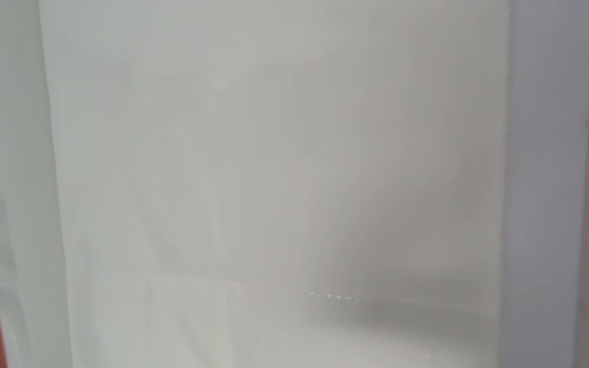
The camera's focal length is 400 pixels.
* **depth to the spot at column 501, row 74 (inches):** 3.8
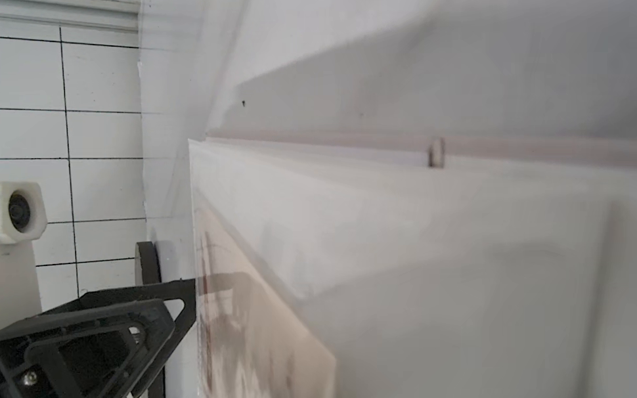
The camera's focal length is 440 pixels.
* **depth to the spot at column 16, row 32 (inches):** 21.0
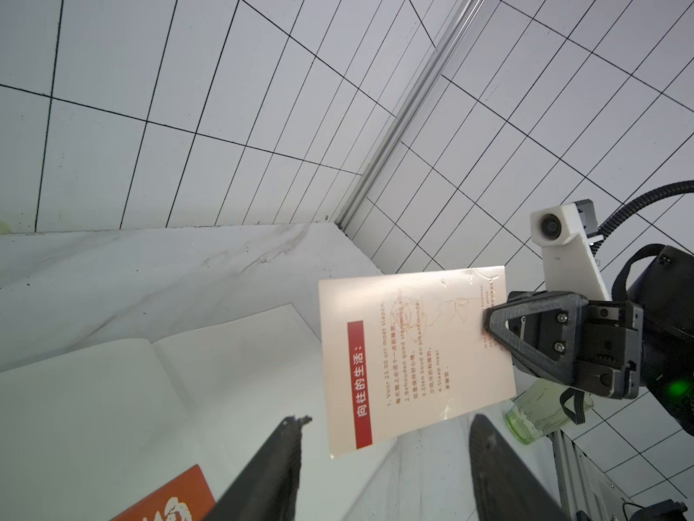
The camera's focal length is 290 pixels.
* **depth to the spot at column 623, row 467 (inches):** 22.3
